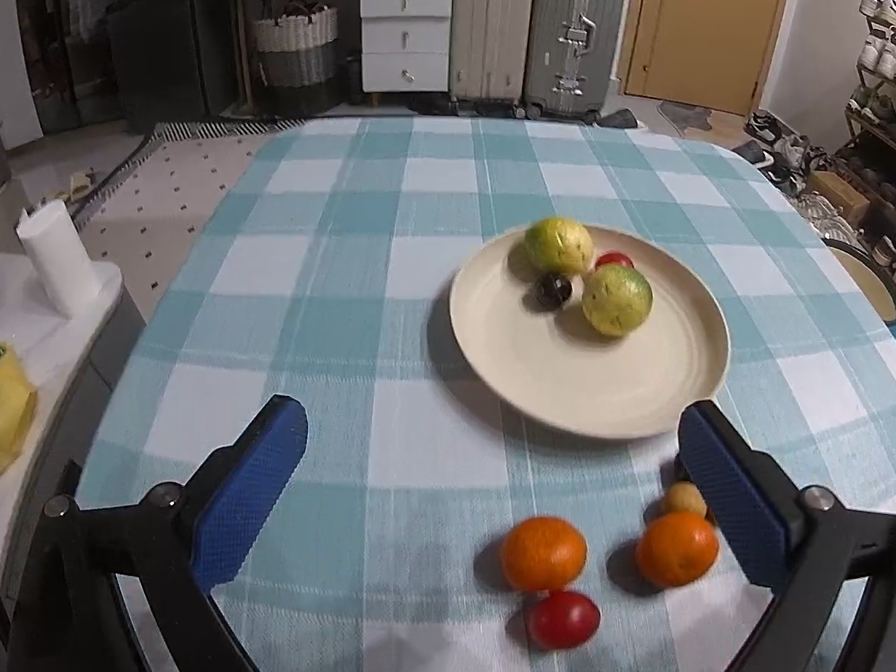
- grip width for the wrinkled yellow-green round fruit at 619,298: 52 millimeters
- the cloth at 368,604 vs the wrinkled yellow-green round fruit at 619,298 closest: the cloth
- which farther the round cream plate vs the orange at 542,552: the round cream plate
